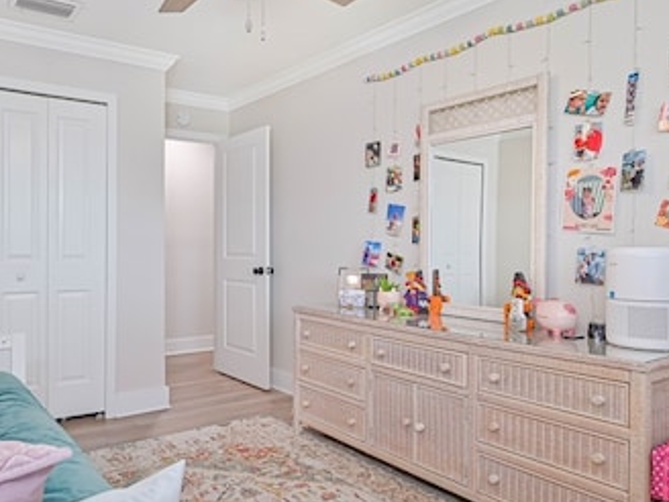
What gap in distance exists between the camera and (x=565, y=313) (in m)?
2.43

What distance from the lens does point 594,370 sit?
2.06 metres

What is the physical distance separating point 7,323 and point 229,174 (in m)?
2.18

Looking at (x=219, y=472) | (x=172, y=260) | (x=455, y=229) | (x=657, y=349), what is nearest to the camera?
(x=657, y=349)

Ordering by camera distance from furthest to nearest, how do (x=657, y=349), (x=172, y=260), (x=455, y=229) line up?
1. (x=172, y=260)
2. (x=455, y=229)
3. (x=657, y=349)

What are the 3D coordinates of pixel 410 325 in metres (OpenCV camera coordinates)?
(0.33, 0.36, 2.71)

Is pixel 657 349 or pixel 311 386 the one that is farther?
pixel 311 386

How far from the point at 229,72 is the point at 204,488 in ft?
9.71

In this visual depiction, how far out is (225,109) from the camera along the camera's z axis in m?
4.71

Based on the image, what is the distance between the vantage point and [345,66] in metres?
3.69

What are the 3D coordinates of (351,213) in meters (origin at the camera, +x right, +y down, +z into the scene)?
(0.07, -0.25, 3.66)

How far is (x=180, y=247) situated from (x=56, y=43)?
3004 millimetres

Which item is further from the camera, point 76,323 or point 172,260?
point 172,260

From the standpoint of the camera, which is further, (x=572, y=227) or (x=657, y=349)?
(x=572, y=227)

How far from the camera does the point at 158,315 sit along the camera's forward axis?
3647 millimetres

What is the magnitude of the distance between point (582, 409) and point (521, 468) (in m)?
0.36

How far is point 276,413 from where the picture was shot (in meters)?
3.56

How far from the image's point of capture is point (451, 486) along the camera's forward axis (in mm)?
2456

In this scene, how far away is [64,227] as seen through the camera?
317cm

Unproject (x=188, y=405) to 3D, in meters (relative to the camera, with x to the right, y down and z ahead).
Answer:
(-1.06, 1.10, 3.68)

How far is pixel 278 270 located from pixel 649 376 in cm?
271

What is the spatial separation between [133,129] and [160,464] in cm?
219

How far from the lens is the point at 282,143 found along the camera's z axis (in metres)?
4.22
